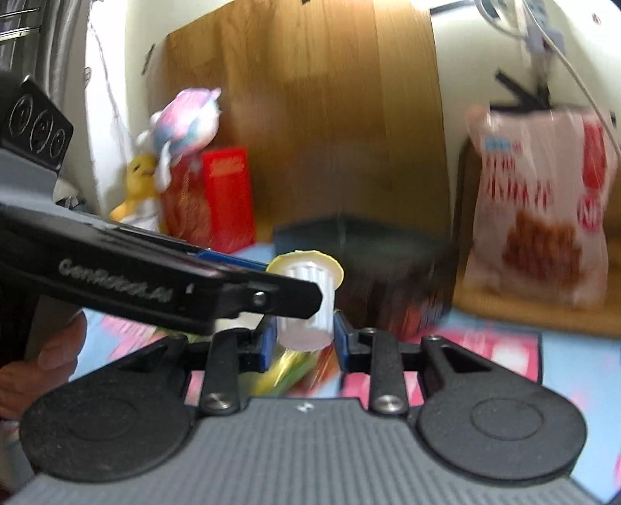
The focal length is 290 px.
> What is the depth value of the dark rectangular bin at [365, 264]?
0.237 meters.
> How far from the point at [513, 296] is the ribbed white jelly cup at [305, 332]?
0.294 meters.
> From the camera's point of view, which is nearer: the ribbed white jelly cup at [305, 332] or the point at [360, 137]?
The ribbed white jelly cup at [305, 332].
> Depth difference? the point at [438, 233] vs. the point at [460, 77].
0.108 meters.
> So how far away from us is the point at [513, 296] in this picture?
0.279 meters.
